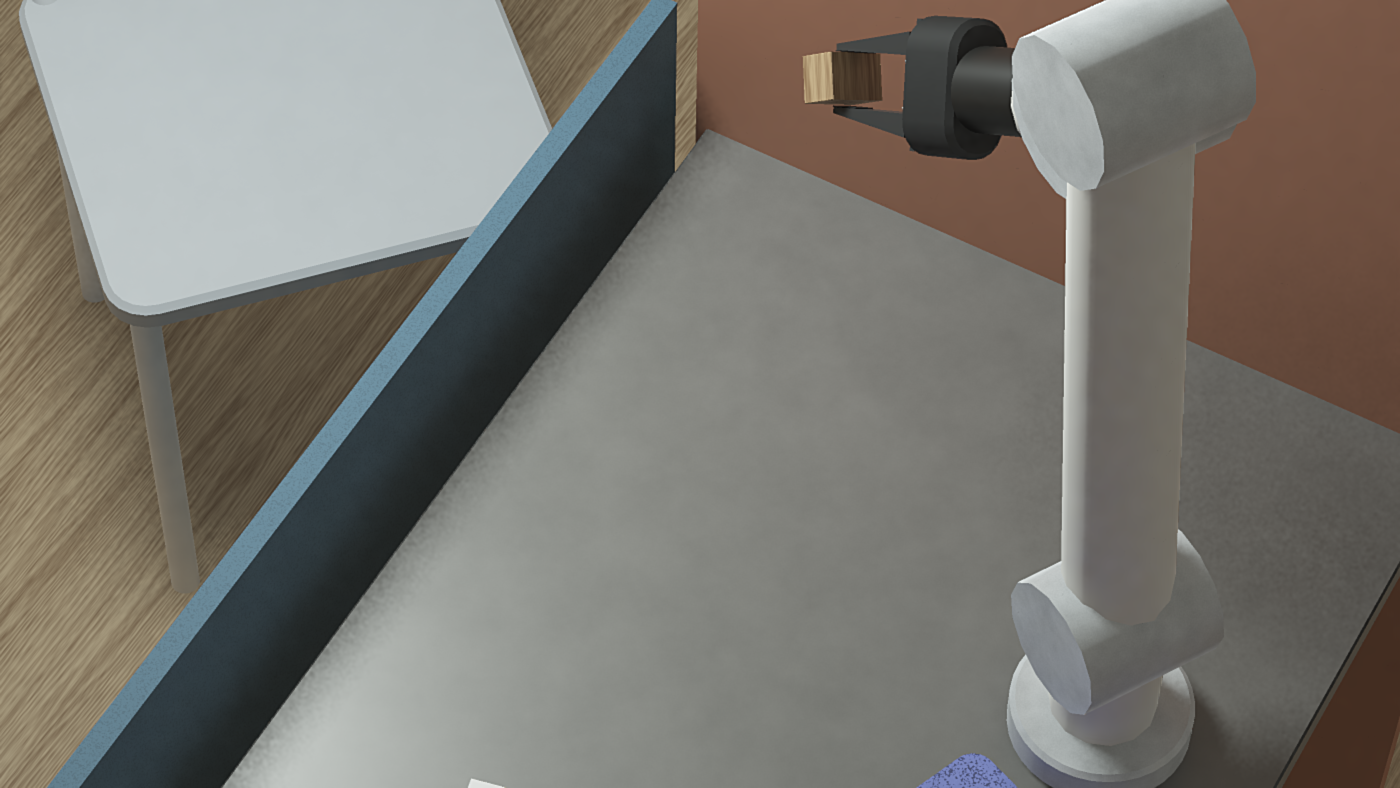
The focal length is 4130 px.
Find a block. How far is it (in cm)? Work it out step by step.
Position in the image: (842, 78)
Edge pixels: (804, 78), (880, 78)
Size in pixels = 880 - 804 = 76 px
True size ~ 5.7 cm
Distance from the camera = focal length * true size / size in pixels = 4130 * 5.7 / 76 = 309.8 cm
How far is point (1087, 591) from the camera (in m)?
2.937
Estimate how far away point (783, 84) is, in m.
3.372
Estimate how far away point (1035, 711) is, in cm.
309.1
